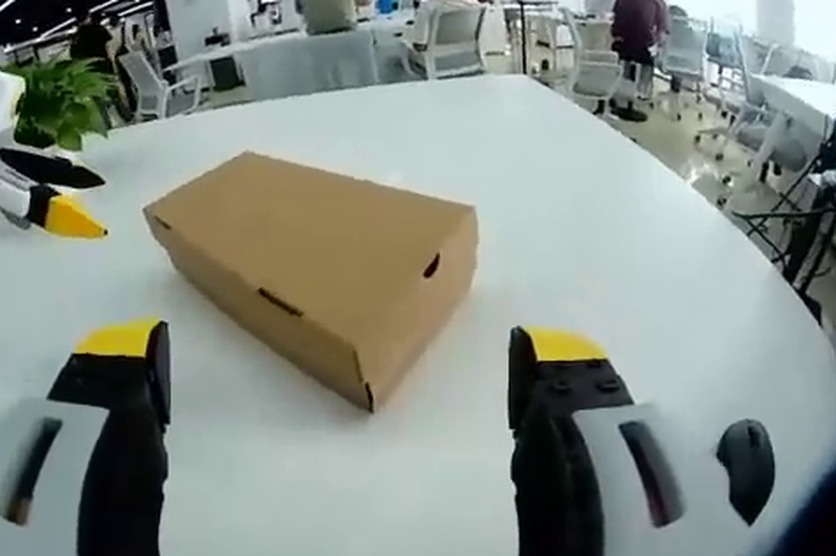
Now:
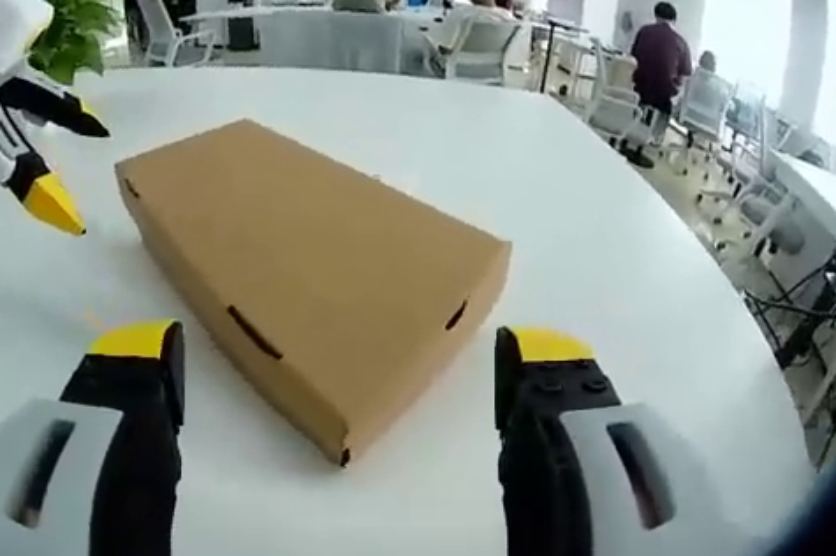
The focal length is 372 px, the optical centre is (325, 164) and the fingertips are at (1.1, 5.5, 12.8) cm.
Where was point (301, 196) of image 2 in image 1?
[303, 203]
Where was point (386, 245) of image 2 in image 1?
[374, 226]
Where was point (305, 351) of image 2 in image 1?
[321, 306]
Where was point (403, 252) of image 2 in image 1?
[388, 228]
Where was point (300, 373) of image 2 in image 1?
[317, 323]
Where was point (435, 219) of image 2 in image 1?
[413, 200]
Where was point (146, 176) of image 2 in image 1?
[172, 210]
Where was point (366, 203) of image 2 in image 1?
[357, 199]
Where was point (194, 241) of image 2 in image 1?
[225, 251]
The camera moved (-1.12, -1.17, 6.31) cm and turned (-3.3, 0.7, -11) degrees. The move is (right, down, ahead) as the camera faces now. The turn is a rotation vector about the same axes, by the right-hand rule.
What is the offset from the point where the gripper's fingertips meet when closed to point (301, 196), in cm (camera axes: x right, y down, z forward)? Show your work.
Same point in image 1: (303, 203)
Lens distortion: small
Without the rotation = (303, 203) rotated by (3.3, -0.7, 11) degrees = (294, 176)
Shift in y = 176 - 196 = -20 px
Pixels from centre = 176 - 164 = 12 px
Depth = (focal length × move down - pixels from centre × move ahead) / shift = (372 × (-1.17) - 12 × 6.31) / (-20) = (-435.24 - 75.72) / (-20) = -510.96 / (-20) = 25.5 cm
Right of the camera = (x - centre x) × depth / focal length = (301 - 325) × 25.5 / 372 = -1.6 cm
Down from the camera = (y - centre y) × depth / focal length = (196 - 164) × 25.5 / 372 = 2.2 cm
From the fingertips = (right, down, depth) - fingertips = (-1.6, 2.2, 25.5) - (1.1, 5.5, 12.8) = (-2.7, -3.3, 12.7) cm
Between the fingers? no
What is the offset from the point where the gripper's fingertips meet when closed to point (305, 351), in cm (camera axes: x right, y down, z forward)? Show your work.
Same point in image 1: (321, 306)
Lens distortion: too large to triangulate
Depth ≈ 14.7 cm
Right of the camera ≈ -0.9 cm
Down from the camera ≈ 8.1 cm
From the fingertips = (right, down, depth) - fingertips = (-0.9, 8.1, 14.7) - (1.1, 5.5, 12.8) = (-2.0, 2.6, 1.9) cm
Between the fingers? no
